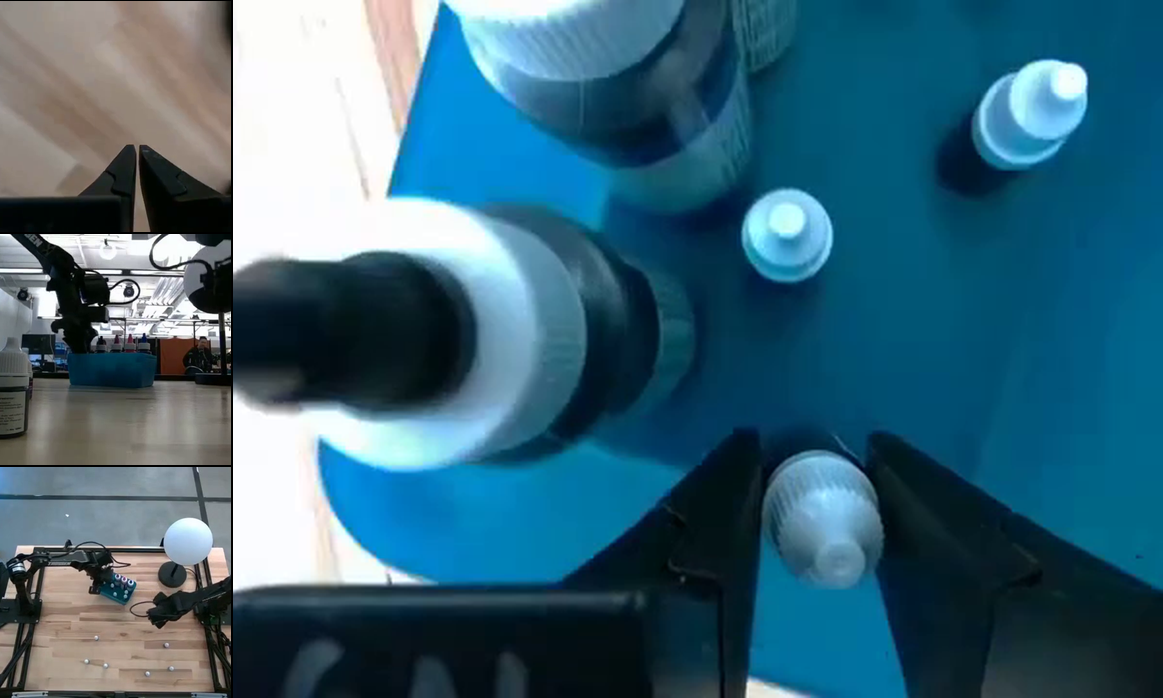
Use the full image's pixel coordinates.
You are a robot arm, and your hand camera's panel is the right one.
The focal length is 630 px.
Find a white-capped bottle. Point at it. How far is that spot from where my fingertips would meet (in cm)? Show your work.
Where the fingertips would meet: pixel (826, 464), depth: about 11.0 cm
White-capped bottle: pixel (820, 522), depth: about 8.8 cm
Ahead = object depth - fingertip depth = 8.8 - 11.0 = -2.2 cm
Right of the fingertips: about -0.3 cm
Down from the fingertips: about 0.5 cm
Total distance = sqrt(ahead^2 + right^2 + down^2) = sqrt((-2.2)^2 + (-0.3)^2 + 0.5^2) = 2.3 cm
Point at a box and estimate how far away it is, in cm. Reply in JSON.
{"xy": [1152, 332], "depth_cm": 15.0}
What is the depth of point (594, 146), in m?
0.095
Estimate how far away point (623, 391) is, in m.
0.095
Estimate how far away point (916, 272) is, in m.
0.151
